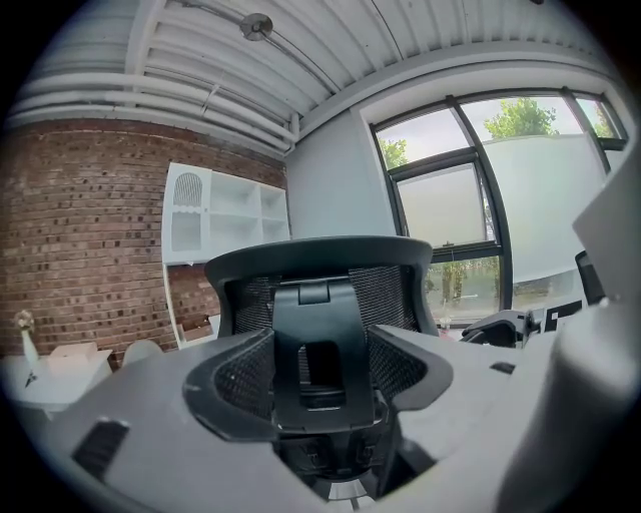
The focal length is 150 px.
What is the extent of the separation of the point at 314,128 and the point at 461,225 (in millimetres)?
1873

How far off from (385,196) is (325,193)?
625mm

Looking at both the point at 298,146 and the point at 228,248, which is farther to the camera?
the point at 298,146

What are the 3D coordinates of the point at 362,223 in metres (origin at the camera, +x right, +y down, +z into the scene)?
(0.353, -0.282, 1.317)

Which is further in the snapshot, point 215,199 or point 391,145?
point 391,145

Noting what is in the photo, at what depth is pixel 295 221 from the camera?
1.814m

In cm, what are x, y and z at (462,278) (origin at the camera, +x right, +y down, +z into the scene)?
(125.7, 20.5, 107.5)

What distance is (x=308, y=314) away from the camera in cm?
9.5

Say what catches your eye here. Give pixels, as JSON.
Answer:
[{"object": "black headrest bracket", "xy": [322, 341]}]

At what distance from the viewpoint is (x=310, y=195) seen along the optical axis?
1649 mm

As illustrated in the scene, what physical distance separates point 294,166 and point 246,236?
114.9 cm

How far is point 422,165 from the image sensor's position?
44.48 inches

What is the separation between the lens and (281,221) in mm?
1407

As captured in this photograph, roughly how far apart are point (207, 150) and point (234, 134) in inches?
12.54

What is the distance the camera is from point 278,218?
1.357 meters

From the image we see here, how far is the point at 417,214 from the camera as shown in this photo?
132.1 centimetres

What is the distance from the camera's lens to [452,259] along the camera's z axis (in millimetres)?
1065

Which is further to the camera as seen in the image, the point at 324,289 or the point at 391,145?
the point at 391,145
